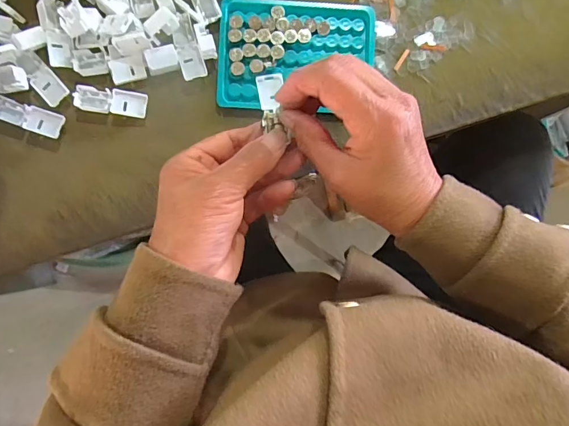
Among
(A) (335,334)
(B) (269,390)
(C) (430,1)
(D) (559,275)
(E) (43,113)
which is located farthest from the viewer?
(C) (430,1)

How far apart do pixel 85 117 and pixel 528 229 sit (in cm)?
33.4

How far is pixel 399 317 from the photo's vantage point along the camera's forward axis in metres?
0.23

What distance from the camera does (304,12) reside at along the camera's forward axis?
34.3cm

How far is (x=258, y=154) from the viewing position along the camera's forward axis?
0.26 m

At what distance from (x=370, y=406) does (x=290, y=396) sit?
4.3 cm

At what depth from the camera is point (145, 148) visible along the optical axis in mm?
333

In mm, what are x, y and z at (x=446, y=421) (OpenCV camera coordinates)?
(76, 99, 191)

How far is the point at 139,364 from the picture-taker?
0.737 feet

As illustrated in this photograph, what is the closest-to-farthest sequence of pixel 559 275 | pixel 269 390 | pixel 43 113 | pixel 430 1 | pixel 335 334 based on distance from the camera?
pixel 269 390 < pixel 335 334 < pixel 559 275 < pixel 43 113 < pixel 430 1

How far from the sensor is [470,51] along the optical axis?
1.166 feet

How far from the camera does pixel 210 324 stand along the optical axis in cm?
25.5

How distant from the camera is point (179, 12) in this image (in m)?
0.33

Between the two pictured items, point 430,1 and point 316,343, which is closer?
point 316,343

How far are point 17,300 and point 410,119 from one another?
1064mm

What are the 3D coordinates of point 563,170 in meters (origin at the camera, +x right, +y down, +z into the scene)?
(0.527, -0.080, 0.765)

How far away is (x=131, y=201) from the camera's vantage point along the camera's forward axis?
1.083 feet

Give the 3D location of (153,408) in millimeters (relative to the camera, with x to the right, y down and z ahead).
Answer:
(-74, 110, 229)

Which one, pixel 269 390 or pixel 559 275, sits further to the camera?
pixel 559 275

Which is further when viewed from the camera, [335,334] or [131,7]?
[131,7]

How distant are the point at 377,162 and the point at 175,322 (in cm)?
15.1

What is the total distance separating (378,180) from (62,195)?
0.25 m

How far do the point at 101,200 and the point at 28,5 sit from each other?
0.564 feet
